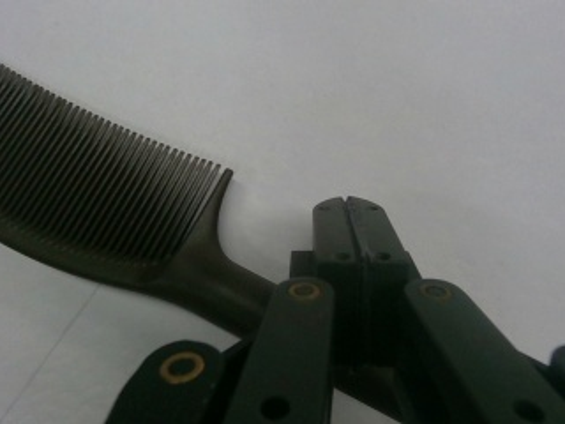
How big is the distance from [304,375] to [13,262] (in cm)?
12.8

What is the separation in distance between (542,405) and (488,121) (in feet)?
0.354

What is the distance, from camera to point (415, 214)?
0.414ft

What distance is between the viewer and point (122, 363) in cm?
12.9

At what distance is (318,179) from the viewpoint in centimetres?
13.1

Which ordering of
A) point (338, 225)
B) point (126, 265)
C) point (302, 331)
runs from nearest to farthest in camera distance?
point (302, 331), point (338, 225), point (126, 265)

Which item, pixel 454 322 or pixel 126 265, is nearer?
pixel 454 322

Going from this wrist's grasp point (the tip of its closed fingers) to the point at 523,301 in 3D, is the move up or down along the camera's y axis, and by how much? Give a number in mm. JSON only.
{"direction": "down", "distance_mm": 23}

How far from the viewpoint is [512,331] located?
118mm

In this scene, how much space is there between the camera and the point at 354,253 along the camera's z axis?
7.6 centimetres

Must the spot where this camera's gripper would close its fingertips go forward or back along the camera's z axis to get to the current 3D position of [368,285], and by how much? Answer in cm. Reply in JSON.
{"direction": "back", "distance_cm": 3.7}

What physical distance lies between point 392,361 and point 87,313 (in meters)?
0.104

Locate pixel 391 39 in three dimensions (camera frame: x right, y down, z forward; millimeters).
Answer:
(39, -62, 135)

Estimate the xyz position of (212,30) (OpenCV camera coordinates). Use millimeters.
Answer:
(-25, -66, 142)

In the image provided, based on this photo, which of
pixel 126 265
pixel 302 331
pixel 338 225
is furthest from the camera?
pixel 126 265

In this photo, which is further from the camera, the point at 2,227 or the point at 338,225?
the point at 2,227

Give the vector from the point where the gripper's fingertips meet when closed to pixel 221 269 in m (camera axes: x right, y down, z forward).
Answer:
(-0.035, 0.011, 0.007)

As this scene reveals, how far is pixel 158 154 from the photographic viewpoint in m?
0.135

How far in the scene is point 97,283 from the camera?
0.435 ft

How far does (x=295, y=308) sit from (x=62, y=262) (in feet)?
0.317

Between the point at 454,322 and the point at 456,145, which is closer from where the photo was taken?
the point at 454,322

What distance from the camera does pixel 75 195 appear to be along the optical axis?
13.3cm

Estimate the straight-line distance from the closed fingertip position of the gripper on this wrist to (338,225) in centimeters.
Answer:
2.5

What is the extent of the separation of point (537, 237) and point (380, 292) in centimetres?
8.1

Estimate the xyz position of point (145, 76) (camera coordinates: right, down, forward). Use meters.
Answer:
(-0.049, -0.049, 0.142)

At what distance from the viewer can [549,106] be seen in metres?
0.126
